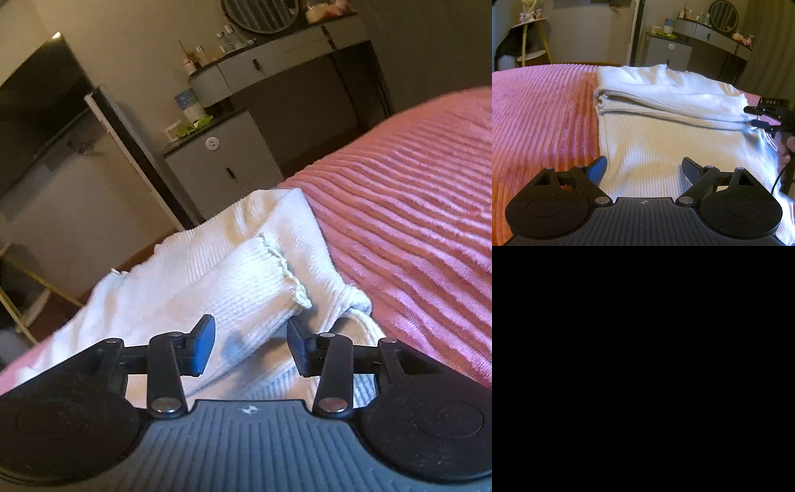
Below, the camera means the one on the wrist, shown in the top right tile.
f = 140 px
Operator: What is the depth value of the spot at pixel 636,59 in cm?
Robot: about 129.5 cm
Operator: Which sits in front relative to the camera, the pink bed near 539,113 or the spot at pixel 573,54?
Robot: the pink bed near 539,113
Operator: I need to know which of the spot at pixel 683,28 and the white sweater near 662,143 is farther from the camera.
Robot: the spot at pixel 683,28
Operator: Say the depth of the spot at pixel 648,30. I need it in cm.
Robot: about 123.4 cm
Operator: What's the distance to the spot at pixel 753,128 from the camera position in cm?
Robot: about 24.6 cm
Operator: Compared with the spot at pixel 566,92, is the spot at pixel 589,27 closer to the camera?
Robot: no
